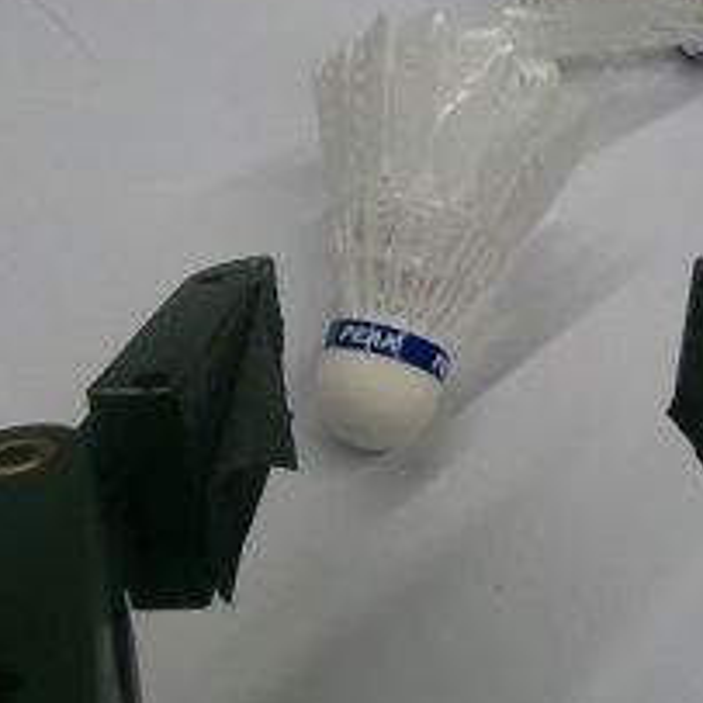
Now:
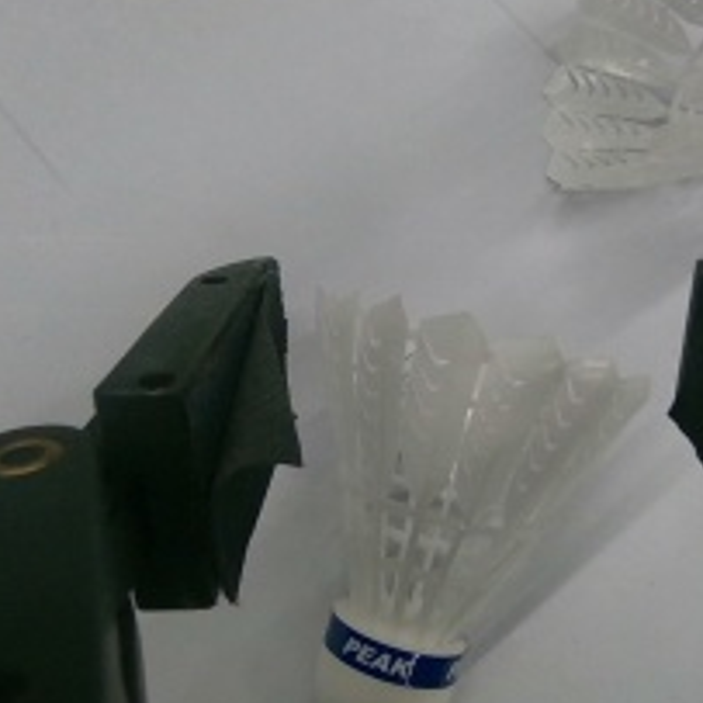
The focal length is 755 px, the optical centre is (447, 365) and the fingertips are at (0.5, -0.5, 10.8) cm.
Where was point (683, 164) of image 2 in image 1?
[613, 41]
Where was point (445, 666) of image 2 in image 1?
[431, 351]
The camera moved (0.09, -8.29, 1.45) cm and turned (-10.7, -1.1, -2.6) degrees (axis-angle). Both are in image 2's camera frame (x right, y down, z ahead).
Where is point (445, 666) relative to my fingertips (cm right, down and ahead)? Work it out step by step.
Same point in image 1: (431, 351)
Lens distortion: small
Corrected for the turn = (431, 351) rotated by (10.7, 1.1, 2.6) degrees = (449, 207)
Shift in y = 207 − 666 = -459 px
Pixels from centre = 207 − 365 = -158 px
Depth = (focal length × move down − pixels from centre × move ahead) / shift = (755 × (-8.29) − (-158) × 1.45) / (-459) = (-6258.95 − (-229.1)) / (-459) = -6029.85 / (-459) = 13.1 cm
Right of the camera = (x − centre x) × depth / focal length = (445 − 447) × 13.1 / 755 = 0.0 cm
Down from the camera = (y − centre y) × depth / focal length = (666 − 365) × 13.1 / 755 = 5.2 cm
Offset = (right, down, depth) − fingertips = (0.0, 5.2, 13.1) − (0.5, -0.5, 10.8) = (-0.5, 5.7, 2.3) cm
Would closing now pinch that exact spot? no
